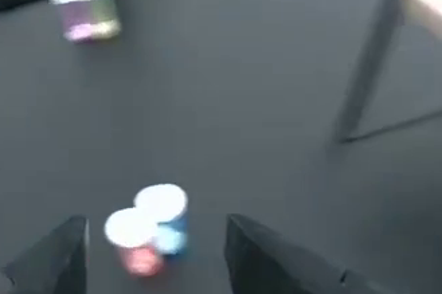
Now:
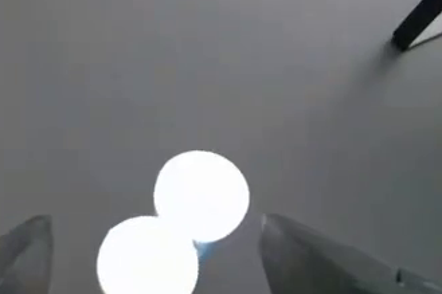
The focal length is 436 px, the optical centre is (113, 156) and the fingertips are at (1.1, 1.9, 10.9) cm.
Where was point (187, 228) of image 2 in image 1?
[152, 215]
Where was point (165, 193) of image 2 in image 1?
[141, 199]
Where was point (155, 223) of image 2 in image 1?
[136, 212]
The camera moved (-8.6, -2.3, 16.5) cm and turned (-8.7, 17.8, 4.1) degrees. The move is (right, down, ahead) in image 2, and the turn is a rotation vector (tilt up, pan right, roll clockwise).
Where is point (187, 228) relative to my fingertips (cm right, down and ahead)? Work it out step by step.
Match in image 1: (152, 215)
Lens distortion: small
With the camera's turn undone = (152, 215) rotated by (8.7, -17.8, -4.1) degrees = (17, 150)
Parallax in x = 17 - 187 = -170 px
Pixels from centre = 17 - 113 = -96 px
Depth = (focal length × move right - pixels from centre × move ahead) / parallax = (436 × (-8.6) - (-96) × 16.5) / (-170) = (-3749.6 - (-1584)) / (-170) = -2165.6 / (-170) = 12.7 cm
Right of the camera = (x - centre x) × depth / focal length = (187 - 113) × 12.7 / 436 = 2.2 cm
Down from the camera = (y - centre y) × depth / focal length = (228 - 156) × 12.7 / 436 = 2.1 cm
From the fingertips = (right, down, depth) - fingertips = (2.2, 2.1, 12.7) - (1.1, 1.9, 10.9) = (1.1, 0.2, 1.8) cm
Between the fingers? no
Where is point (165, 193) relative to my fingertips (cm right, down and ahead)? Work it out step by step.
Match in image 1: (141, 199)
Lens distortion: small
With the camera's turn undone = (141, 199) rotated by (8.7, -17.8, -4.1) degrees = (4, 135)
Parallax in x = 4 - 165 = -161 px
Pixels from centre = 4 - 113 = -109 px
Depth = (focal length × move right - pixels from centre × move ahead) / parallax = (436 × (-8.6) - (-109) × 16.5) / (-161) = (-3749.6 - (-1798.5)) / (-161) = -1951.1 / (-161) = 12.1 cm
Right of the camera = (x - centre x) × depth / focal length = (165 - 113) × 12.1 / 436 = 1.4 cm
Down from the camera = (y - centre y) × depth / focal length = (193 - 156) × 12.1 / 436 = 1.0 cm
From the fingertips = (right, down, depth) - fingertips = (1.4, 1.0, 12.1) - (1.1, 1.9, 10.9) = (0.3, -0.9, 1.2) cm
Between the fingers? maybe
